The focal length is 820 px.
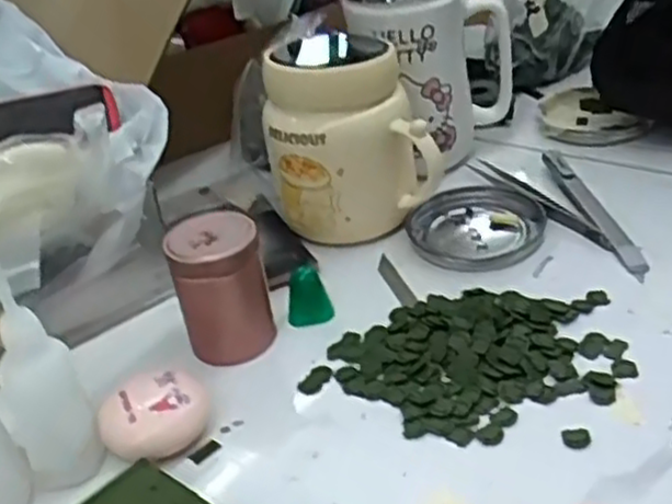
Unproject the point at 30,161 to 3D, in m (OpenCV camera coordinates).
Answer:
(-0.145, -0.043, 0.392)

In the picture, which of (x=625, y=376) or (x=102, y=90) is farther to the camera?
(x=102, y=90)

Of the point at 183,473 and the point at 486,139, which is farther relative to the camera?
the point at 486,139

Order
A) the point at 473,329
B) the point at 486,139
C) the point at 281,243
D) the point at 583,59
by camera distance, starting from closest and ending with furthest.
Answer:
the point at 473,329 → the point at 281,243 → the point at 486,139 → the point at 583,59

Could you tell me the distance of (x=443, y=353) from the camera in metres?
0.390

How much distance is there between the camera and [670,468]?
1.062ft

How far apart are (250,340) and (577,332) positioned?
6.33 inches

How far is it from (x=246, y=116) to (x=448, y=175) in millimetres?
143

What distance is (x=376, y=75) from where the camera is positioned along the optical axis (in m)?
0.442

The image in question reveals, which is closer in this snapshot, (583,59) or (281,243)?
(281,243)

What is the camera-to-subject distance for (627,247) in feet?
1.459

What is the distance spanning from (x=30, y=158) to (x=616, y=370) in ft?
0.955

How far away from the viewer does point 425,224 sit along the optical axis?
0.501 metres

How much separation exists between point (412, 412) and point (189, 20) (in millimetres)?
392

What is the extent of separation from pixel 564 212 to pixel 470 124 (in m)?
0.115

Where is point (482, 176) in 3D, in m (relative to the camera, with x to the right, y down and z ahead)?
(0.095, -0.048, 0.526)

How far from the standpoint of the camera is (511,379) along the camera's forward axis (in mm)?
372

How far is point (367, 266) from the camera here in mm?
468

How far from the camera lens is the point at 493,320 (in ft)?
1.300

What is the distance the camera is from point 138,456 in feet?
1.173

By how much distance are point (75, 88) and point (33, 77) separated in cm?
2.5

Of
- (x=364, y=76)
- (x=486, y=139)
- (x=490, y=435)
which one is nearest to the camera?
(x=490, y=435)

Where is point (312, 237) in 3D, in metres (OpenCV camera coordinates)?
(-0.014, -0.009, 0.487)
